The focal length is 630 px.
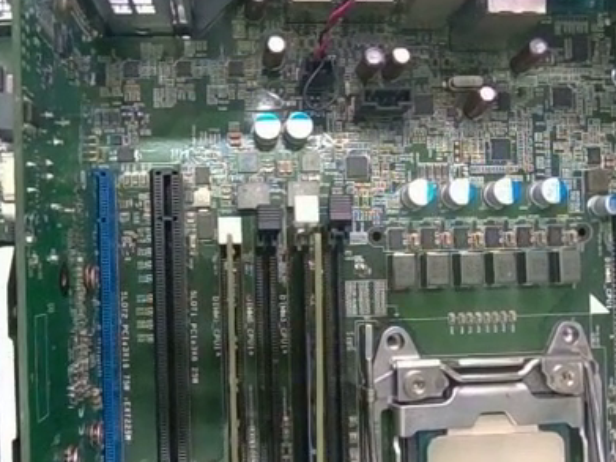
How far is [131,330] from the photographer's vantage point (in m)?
0.183

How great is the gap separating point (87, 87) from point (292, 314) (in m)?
0.087

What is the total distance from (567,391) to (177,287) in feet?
0.401

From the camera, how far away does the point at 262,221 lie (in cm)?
17.1

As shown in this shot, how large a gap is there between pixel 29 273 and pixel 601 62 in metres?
0.184

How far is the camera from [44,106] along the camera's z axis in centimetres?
12.8

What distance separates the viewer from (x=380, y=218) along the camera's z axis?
7.66 inches

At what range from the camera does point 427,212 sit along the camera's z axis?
0.196 metres

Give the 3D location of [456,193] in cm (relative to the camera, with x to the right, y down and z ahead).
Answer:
(4.4, -1.1, 19.0)

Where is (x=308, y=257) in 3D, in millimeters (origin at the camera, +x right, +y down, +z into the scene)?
(0, 8, 184)

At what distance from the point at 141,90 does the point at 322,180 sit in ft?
0.201

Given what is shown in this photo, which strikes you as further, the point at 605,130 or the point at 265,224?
the point at 605,130

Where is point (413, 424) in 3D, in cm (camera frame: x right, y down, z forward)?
(3.1, 5.8, 18.4)

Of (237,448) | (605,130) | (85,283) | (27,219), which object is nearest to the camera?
(27,219)

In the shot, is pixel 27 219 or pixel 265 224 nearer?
pixel 27 219

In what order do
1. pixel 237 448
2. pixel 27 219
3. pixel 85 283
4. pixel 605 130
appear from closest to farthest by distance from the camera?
pixel 27 219, pixel 85 283, pixel 237 448, pixel 605 130

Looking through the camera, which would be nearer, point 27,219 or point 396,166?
point 27,219

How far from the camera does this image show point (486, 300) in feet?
0.643

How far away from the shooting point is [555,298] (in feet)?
0.653

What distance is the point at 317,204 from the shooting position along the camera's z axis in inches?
6.87

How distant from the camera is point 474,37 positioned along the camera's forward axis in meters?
0.193

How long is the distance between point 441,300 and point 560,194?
0.048m

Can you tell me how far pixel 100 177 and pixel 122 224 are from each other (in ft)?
0.055
